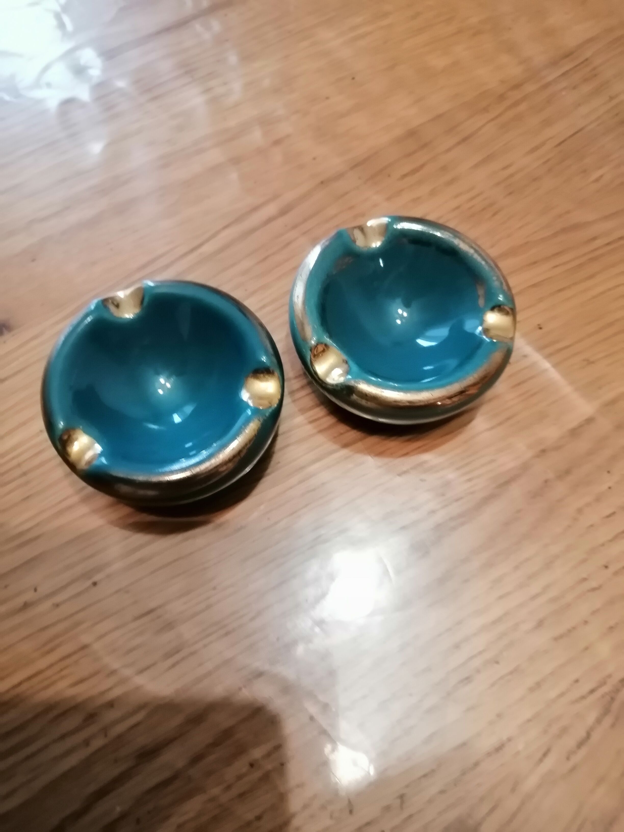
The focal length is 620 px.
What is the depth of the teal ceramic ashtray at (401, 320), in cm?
25.6
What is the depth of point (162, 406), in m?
0.224
